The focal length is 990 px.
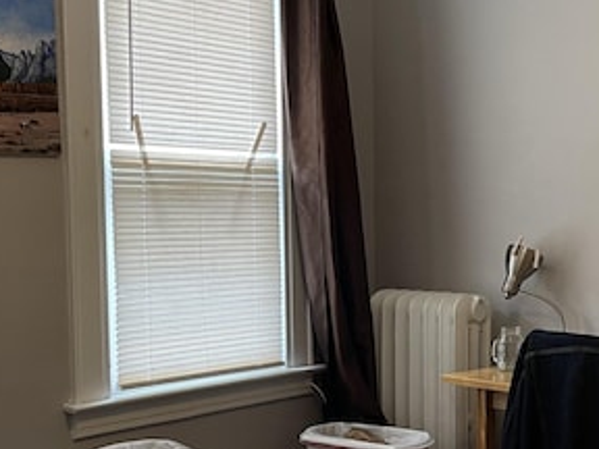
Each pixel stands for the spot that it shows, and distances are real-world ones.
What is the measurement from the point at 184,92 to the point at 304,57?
513 millimetres

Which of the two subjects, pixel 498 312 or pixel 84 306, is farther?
pixel 498 312

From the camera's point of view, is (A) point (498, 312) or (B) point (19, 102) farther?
(A) point (498, 312)

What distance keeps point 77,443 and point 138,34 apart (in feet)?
4.27

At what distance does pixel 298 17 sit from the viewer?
3.64 meters

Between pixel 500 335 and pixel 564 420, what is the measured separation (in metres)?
0.91

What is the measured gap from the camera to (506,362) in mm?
3397

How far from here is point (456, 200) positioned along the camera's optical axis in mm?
3793

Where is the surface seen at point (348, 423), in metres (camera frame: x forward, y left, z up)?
(3.63, -0.18, -0.73)

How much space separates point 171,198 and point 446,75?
3.94 ft

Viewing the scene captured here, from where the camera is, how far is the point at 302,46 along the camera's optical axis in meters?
3.63

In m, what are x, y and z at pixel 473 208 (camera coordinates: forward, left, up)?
(3.74, -0.64, 0.06)

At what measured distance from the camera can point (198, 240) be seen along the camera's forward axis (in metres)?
3.39

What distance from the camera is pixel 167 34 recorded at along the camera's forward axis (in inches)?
130

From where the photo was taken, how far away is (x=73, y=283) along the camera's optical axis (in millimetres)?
2956

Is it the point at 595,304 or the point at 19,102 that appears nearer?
the point at 19,102

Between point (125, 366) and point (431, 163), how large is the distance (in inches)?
57.3

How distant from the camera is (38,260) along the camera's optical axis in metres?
2.88

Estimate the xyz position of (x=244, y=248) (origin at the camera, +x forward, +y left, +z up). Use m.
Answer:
(3.54, 0.20, -0.09)

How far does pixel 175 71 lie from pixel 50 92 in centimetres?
55

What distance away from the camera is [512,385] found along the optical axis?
2809mm
